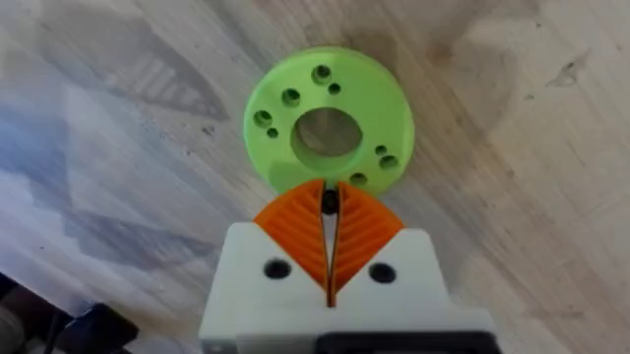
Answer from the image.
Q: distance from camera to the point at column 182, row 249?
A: around 10.4 in
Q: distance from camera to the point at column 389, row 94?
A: around 7.0 in
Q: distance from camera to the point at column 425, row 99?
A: around 7.4 in
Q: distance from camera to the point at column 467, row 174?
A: around 8.2 in
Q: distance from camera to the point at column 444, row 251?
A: around 9.4 in
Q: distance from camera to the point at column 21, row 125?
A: around 8.7 in
